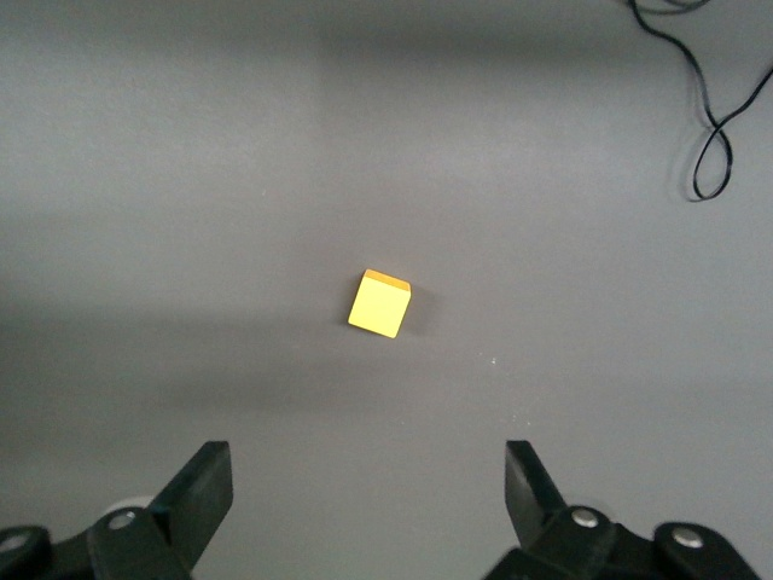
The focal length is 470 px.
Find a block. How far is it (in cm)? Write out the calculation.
Location: (379, 303)
Endpoints: (356, 295), (406, 312)
Size in pixels = sqrt((406 - 356)^2 + (312 - 295)^2) = 53 px
Actual size ≈ 5.3 cm
Distance from the camera = focal length * actual size / size in pixels = 470 * 5.3 / 53 = 47.0 cm
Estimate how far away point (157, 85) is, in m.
0.471
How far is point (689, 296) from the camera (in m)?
0.514
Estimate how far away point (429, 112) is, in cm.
47.6
